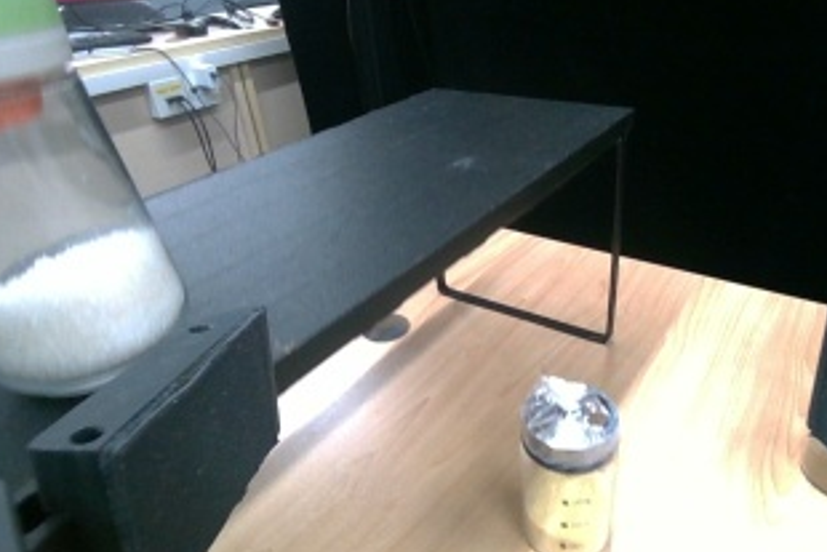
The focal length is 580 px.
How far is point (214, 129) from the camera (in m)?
1.535
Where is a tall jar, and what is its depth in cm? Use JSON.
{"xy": [44, 252], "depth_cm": 17.2}
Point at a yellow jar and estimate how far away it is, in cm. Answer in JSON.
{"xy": [569, 473], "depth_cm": 33.4}
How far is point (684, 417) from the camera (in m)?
0.493
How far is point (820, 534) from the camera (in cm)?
39.0
